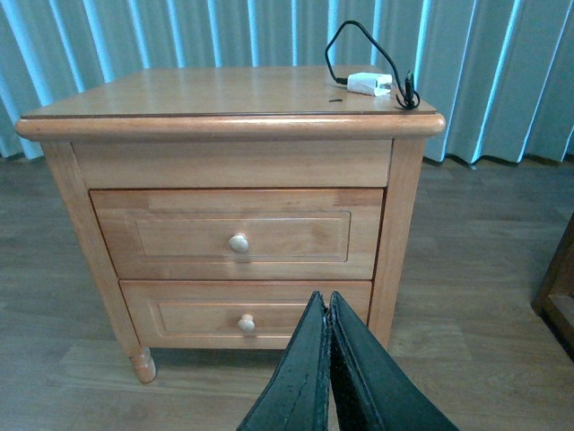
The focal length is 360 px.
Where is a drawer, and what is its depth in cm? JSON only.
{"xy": [162, 233], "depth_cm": 48.4}
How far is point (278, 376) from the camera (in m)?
0.067
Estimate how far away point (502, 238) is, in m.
1.040
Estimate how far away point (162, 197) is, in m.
0.454
